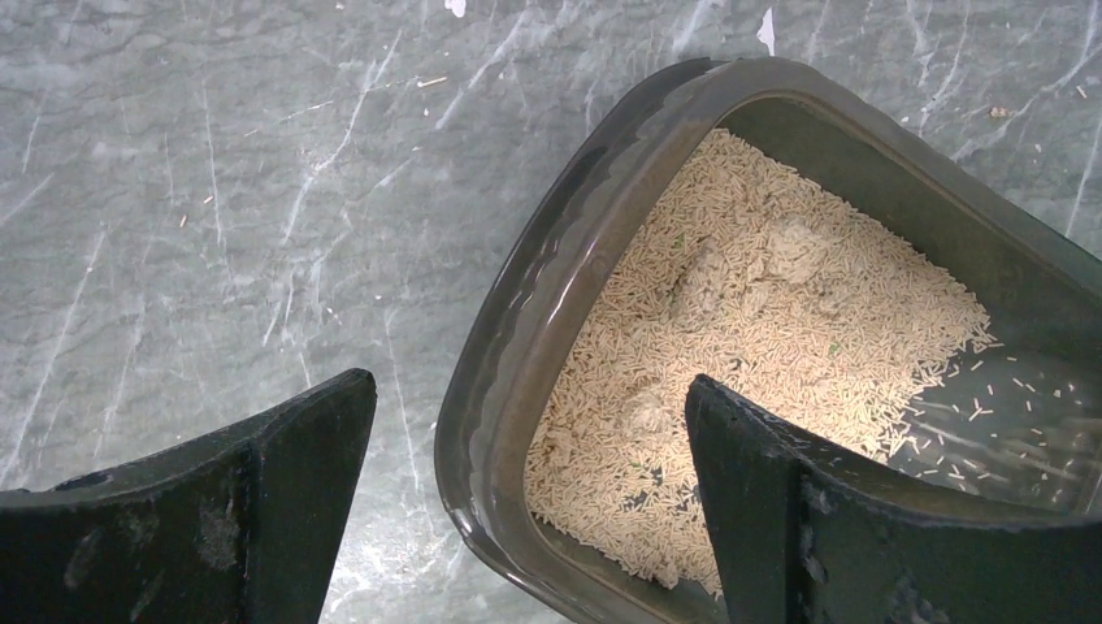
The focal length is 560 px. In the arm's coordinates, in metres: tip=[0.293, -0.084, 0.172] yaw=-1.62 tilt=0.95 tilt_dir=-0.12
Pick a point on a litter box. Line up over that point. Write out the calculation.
Litter box: at (767, 98)
Where the gripper would land: (519, 374)
Offset right in the picture ≈ 0.093 m
Offset up in the picture ≈ 0.105 m
Picture right, in the arm's axes = (cos(yaw), sin(yaw)) = (cos(-1.62), sin(-1.62)) = (-0.049, -0.999)
Picture up, in the arm's axes = (-sin(yaw), cos(yaw)) = (0.999, -0.049)
Move = offset right × picture right + offset up × picture up = 0.093 × (-0.049, -0.999) + 0.105 × (0.999, -0.049) = (0.100, -0.098) m
New position = tip + move = (0.293, -0.084) + (0.100, -0.098) = (0.393, -0.182) m
Length of the move = √(0.100² + (-0.098)²) = 0.140 m
Already lined up (within 0.02 m)? 0.140 ≥ 0.02, so no
